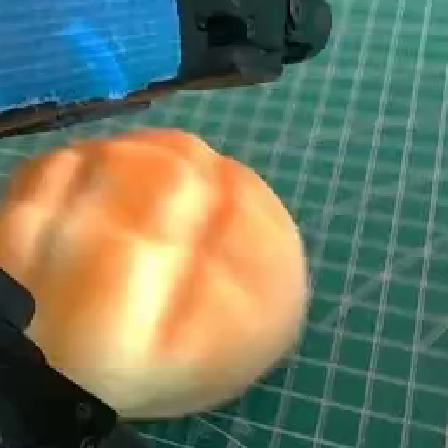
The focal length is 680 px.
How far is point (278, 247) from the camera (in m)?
0.152
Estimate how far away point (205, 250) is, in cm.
14.5
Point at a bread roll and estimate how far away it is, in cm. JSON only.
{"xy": [150, 266], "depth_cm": 14.2}
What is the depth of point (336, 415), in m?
0.164
